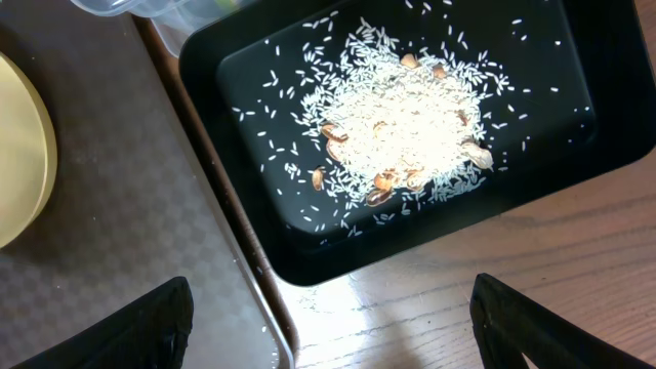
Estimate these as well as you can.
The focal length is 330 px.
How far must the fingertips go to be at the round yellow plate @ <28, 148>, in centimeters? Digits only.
30.2

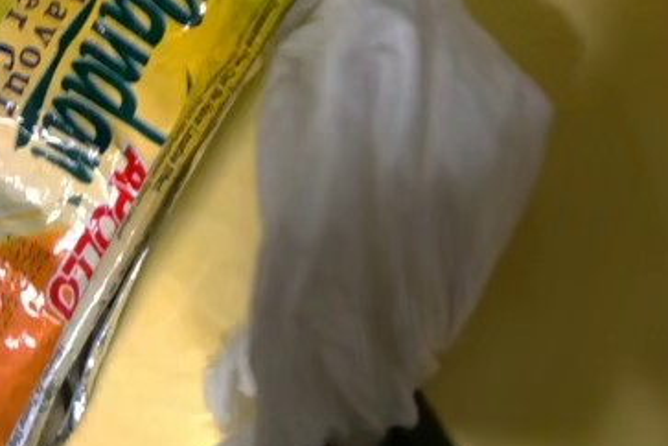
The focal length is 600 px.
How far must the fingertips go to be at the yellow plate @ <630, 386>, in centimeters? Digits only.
4.6

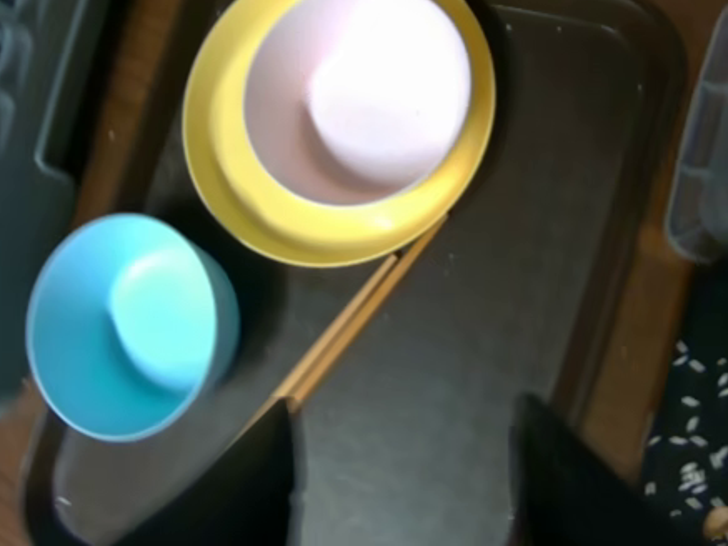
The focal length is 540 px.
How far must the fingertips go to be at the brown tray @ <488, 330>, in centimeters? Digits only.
20.2

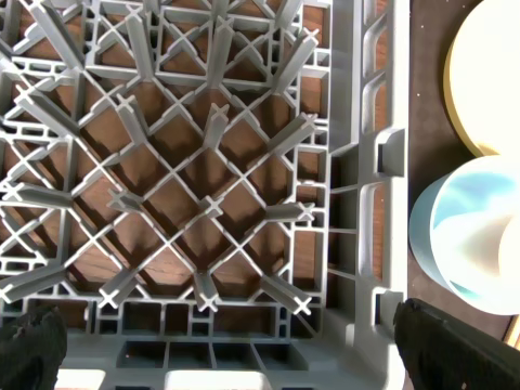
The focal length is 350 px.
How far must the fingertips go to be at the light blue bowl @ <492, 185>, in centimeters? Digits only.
29.8

